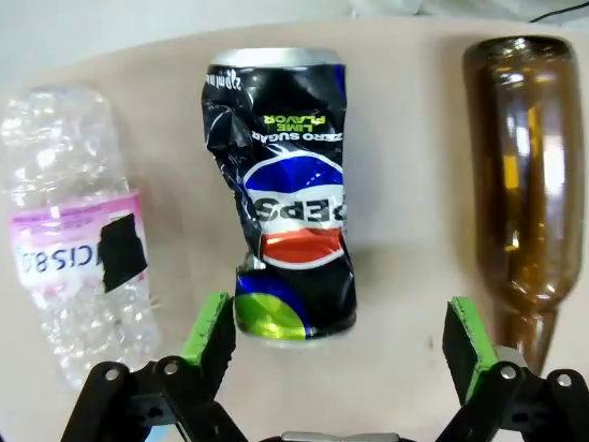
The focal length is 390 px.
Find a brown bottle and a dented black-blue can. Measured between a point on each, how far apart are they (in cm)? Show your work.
Brown bottle: at (523, 175), depth ~ 13.8 cm
Dented black-blue can: at (286, 229), depth ~ 13.7 cm
Offset across the image ~ 9.4 cm
Depth offset = 13.8 - 13.7 = 0.1 cm
Straight-line distance = sqrt(offset across the image**2 + depth offset**2) = sqrt(9.4**2 + 0.1**2) = 9.4 cm
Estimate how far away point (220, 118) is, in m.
0.13
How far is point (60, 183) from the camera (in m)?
0.13
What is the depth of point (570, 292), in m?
0.15
